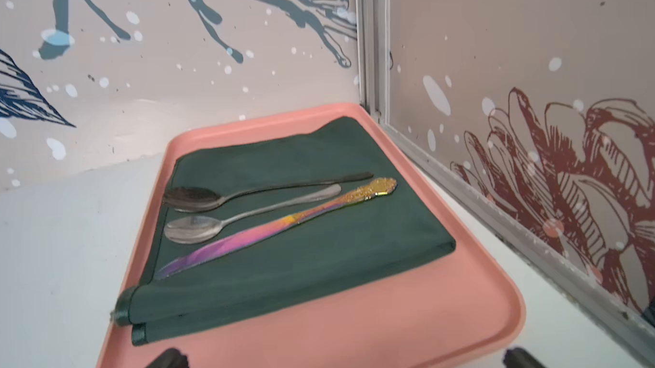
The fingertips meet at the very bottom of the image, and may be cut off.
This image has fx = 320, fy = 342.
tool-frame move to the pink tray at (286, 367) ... Left 3cm, down 10cm, forward 7cm
